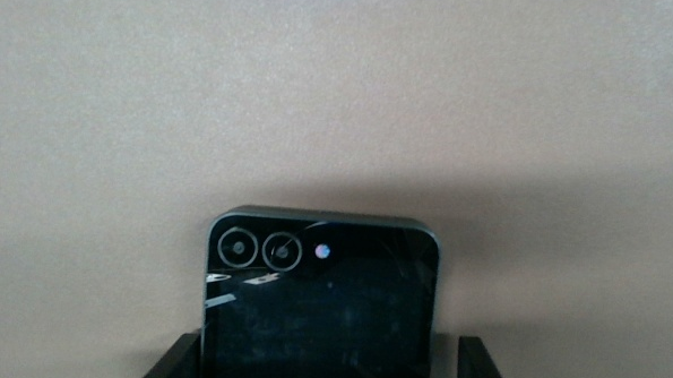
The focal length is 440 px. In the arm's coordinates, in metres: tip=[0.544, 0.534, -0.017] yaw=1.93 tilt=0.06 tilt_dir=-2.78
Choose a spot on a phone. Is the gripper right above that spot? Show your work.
Phone: pixel (320, 299)
Where the gripper would land: (336, 347)
Gap right in the image ≈ -0.002 m
Gap up in the image ≈ 0.029 m
Image right, in the arm's axes = (cos(yaw), sin(yaw)) = (cos(1.93), sin(1.93)) = (-0.352, 0.936)
Image up, in the arm's axes = (-sin(yaw), cos(yaw)) = (-0.936, -0.352)
Move = gap right · image right + gap up · image up = -0.002 · (-0.352, 0.936) + 0.029 · (-0.936, -0.352) = (-0.026, -0.012) m
New position = tip + move = (0.544, 0.534) + (-0.026, -0.012) = (0.518, 0.522) m
Distance to move = √((-0.026)² + (-0.012)²) = 0.029 m
Lined up (within 0.02 m)? 0.029 ≥ 0.02, so no
